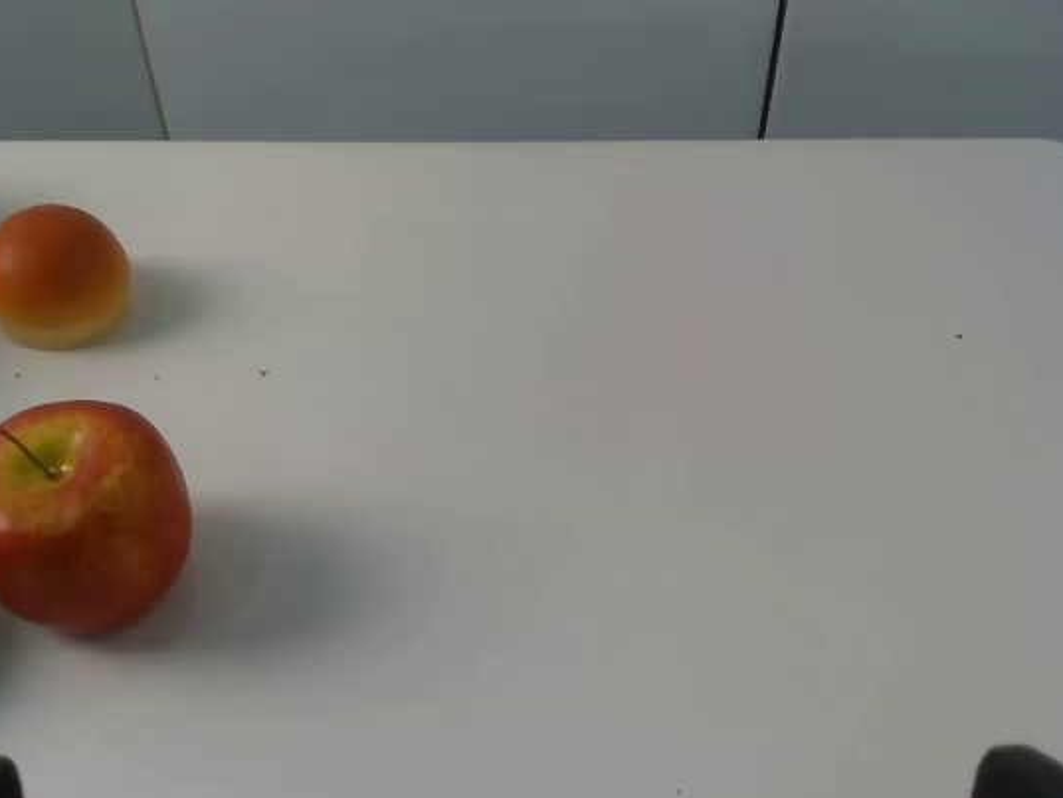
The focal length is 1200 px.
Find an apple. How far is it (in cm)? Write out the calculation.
Position in the image: (76, 519)
Edge pixels: (22, 412), (128, 624)
Size in pixels = sqrt((128 - 22)^2 + (624 - 412)^2) = 237 px
Actual size ≈ 8.3 cm
Depth = focal length * actual size / size in pixels = 1200 * 8.3 / 237 = 42.0 cm
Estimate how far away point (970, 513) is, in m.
0.469
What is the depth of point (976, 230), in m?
0.578
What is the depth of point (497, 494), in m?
0.480
